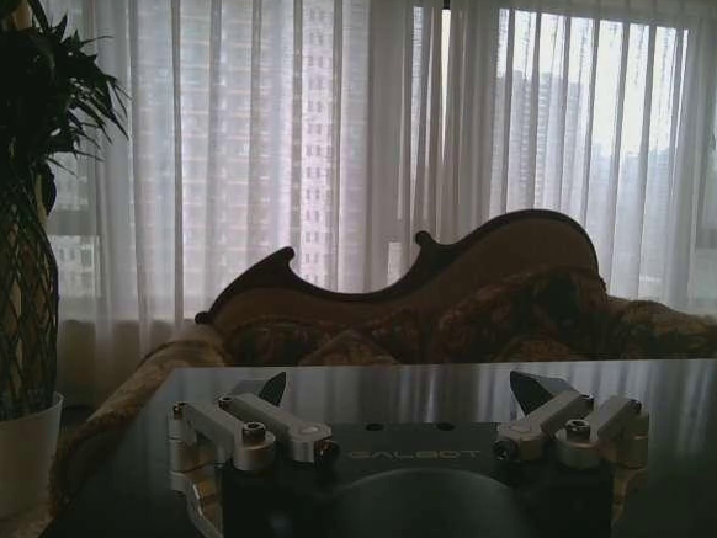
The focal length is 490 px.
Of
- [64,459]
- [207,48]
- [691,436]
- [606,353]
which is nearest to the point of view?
[691,436]

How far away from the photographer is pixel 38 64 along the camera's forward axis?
1.537 m

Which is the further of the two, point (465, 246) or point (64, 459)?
point (465, 246)

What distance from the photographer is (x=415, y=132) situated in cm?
252.8

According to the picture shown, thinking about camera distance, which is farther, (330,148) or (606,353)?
(330,148)

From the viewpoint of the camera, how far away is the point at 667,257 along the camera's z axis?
2.812 metres

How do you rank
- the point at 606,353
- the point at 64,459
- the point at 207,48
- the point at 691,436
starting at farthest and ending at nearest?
the point at 207,48 > the point at 606,353 > the point at 64,459 > the point at 691,436

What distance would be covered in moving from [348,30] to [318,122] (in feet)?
1.580

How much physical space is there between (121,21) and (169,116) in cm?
47.3

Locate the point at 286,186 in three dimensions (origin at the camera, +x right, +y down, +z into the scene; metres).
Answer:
(-0.361, -0.415, 2.451)

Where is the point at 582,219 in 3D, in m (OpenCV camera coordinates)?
(1.268, -0.280, 2.708)

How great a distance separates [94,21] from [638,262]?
3113mm

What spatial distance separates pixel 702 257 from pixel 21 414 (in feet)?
11.488

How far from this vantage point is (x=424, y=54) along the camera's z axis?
2499mm

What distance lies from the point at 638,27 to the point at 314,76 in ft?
6.080

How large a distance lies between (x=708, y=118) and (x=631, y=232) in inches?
32.89

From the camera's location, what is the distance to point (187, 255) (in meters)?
2.412

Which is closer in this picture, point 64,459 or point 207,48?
point 64,459

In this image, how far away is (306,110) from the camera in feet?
7.966

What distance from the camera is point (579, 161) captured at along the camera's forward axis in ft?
8.815

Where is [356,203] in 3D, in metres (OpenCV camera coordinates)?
(-0.009, -0.337, 2.512)

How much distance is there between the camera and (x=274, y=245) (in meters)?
2.464

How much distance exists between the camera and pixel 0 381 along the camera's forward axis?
170.2 cm
